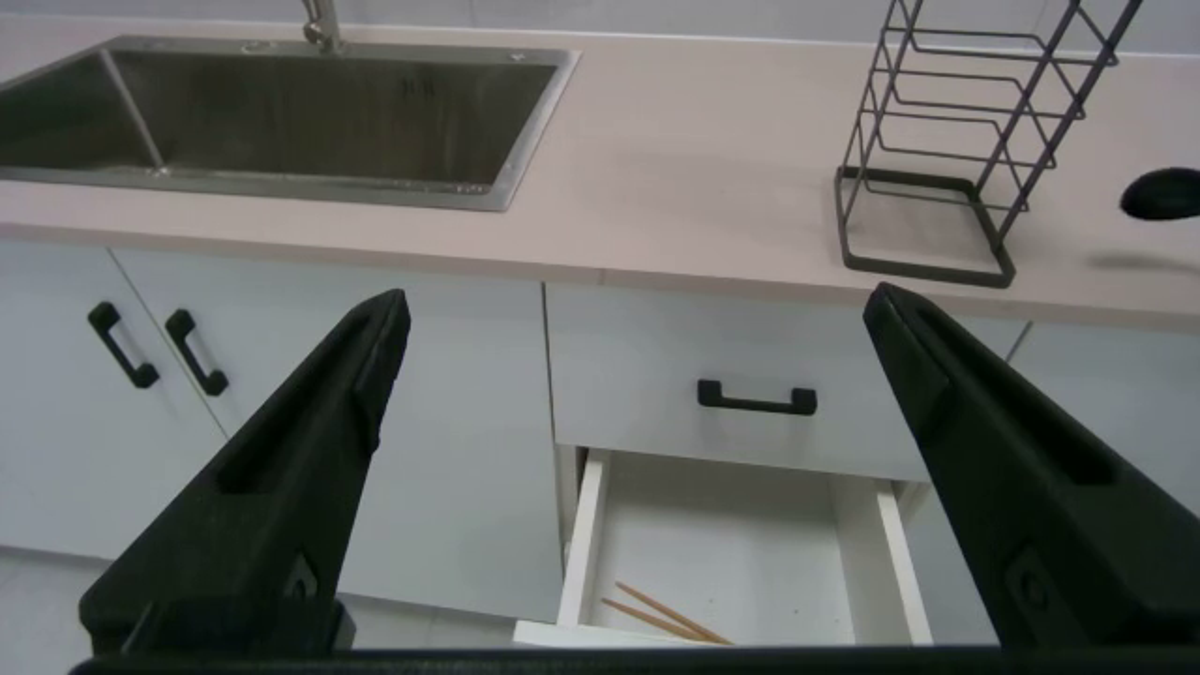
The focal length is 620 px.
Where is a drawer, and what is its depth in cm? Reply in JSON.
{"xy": [760, 546], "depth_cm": 71.5}
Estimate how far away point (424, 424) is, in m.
0.609
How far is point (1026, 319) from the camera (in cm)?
45.1
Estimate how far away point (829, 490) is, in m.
0.759
